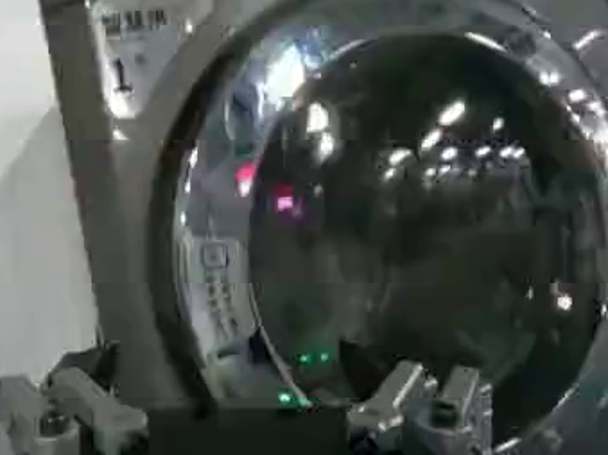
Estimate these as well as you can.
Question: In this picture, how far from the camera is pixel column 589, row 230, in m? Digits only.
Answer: 0.684

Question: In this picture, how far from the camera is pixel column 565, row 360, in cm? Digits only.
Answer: 63.8

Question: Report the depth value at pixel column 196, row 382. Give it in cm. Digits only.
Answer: 54.6

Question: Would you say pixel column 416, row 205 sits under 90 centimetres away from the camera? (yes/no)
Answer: Yes.

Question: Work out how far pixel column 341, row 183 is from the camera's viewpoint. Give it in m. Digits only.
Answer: 0.634

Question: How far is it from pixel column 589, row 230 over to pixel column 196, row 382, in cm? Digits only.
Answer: 44.6

